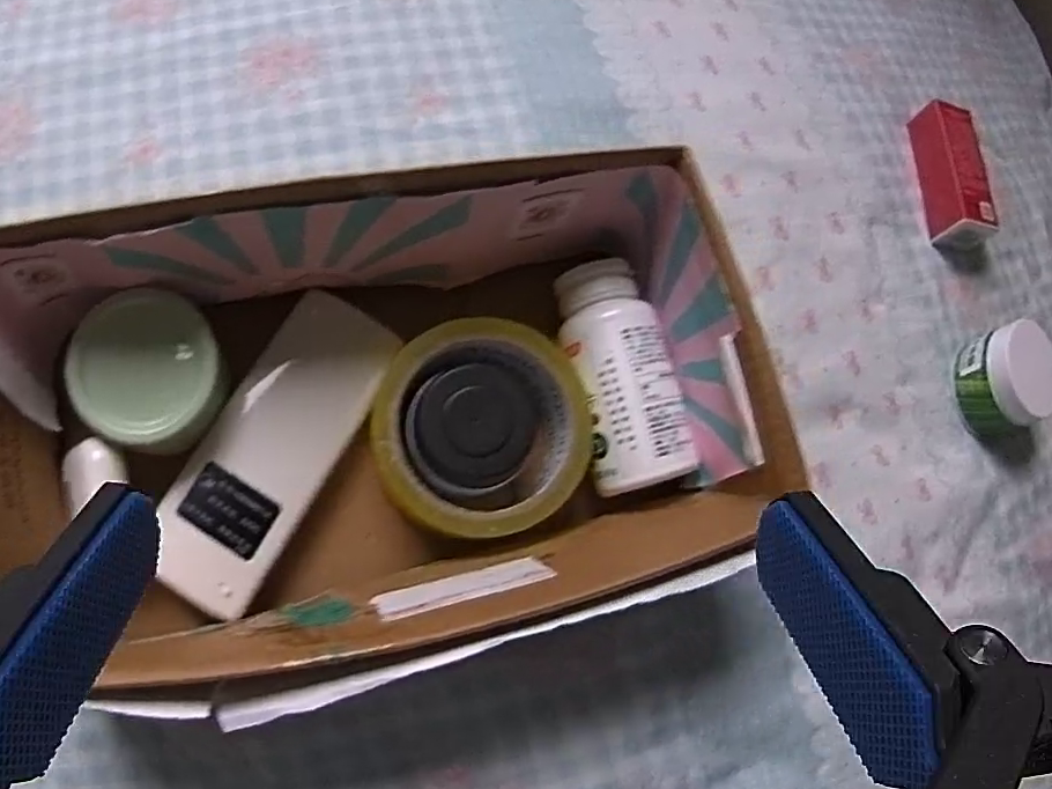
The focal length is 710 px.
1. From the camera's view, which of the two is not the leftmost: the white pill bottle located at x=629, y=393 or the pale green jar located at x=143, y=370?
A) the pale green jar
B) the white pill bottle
B)
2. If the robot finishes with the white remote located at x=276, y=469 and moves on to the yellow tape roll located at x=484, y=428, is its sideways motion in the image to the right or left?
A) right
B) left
A)
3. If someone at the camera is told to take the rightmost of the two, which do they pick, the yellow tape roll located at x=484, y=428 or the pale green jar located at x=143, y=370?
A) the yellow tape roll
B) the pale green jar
A)
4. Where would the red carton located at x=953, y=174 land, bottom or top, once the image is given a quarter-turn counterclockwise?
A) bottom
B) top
B)
